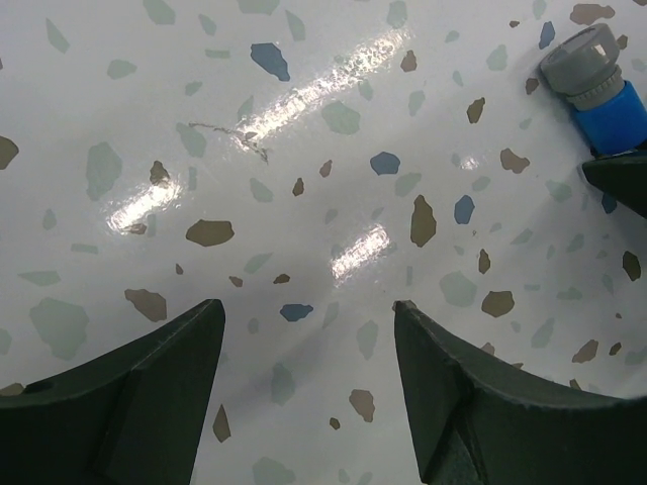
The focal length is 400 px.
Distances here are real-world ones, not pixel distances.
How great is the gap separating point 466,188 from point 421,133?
0.128 feet

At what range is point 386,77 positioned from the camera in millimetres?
197

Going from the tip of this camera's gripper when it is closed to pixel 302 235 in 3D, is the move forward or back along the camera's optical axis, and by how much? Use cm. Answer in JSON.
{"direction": "forward", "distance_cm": 4.5}

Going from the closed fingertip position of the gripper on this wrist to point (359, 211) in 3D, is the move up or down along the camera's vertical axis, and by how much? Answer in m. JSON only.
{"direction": "up", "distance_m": 0.042}

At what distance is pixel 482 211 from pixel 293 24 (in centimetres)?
13.6

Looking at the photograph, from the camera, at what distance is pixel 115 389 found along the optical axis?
0.07m

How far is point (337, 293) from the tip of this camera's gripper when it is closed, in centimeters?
5.3

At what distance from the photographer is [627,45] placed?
231 millimetres

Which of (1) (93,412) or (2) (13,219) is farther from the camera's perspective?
(2) (13,219)

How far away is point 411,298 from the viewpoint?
21.0cm

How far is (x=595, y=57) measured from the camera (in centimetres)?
18.7

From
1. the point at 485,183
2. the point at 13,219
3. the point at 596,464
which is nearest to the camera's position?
the point at 596,464

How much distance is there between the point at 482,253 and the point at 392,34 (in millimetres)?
124

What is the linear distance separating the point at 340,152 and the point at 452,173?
6.3cm

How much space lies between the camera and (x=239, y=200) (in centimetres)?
18.4

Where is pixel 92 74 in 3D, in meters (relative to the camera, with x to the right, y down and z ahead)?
(-0.101, -0.073, 0.166)

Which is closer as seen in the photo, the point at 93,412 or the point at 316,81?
the point at 93,412

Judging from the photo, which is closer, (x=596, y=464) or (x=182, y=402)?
(x=596, y=464)

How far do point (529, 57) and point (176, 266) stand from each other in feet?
0.71

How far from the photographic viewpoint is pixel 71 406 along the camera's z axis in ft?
0.20

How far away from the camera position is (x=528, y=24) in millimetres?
214

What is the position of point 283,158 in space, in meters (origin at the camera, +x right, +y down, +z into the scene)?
(-0.022, -0.042, 0.188)

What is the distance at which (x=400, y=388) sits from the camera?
0.21m

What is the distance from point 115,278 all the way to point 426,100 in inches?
6.81

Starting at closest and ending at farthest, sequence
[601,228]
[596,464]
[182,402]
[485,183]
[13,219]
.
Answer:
[596,464] → [182,402] → [13,219] → [485,183] → [601,228]

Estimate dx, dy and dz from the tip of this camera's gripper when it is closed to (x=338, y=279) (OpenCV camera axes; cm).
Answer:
(1.2, -0.7, 5.1)

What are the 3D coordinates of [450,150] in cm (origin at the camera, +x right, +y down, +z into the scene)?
(6.4, -5.1, 20.9)
